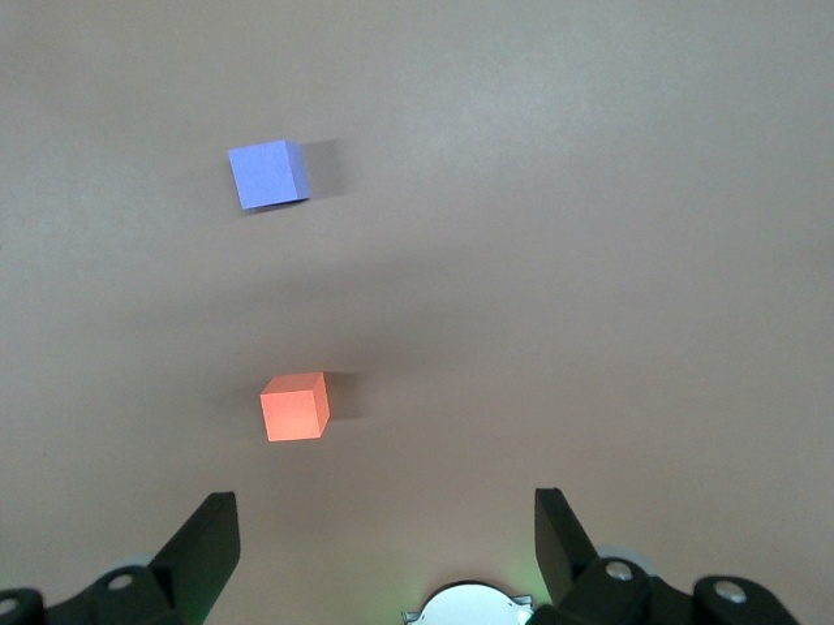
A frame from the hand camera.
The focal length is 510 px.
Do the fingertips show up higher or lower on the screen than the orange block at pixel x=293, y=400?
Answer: lower
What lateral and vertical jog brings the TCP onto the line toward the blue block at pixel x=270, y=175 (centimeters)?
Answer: left 13.7 cm and up 16.0 cm
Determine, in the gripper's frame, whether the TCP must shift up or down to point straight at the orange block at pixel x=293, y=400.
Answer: down
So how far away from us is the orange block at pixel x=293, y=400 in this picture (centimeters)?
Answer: 57.7 cm
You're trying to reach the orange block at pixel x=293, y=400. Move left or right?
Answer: left
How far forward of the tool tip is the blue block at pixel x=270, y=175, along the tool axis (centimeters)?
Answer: 36.8 cm
